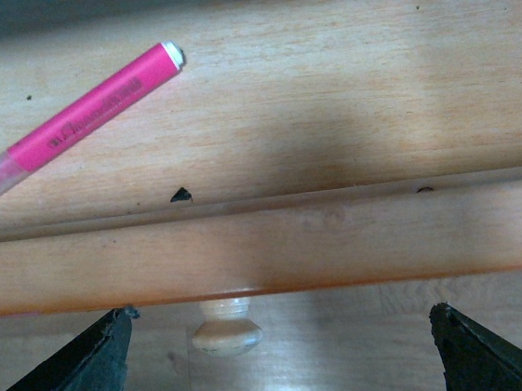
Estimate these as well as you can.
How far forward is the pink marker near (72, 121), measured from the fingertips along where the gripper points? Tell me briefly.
Roughly 11.1 centimeters.
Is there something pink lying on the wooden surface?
Yes, there is a pink marker lying on it.
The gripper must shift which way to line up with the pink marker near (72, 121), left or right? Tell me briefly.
Left, I think.
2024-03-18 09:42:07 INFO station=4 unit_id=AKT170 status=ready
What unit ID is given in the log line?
AKT170
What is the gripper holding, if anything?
Nothing
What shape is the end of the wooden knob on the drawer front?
The end of the knob is rounded.
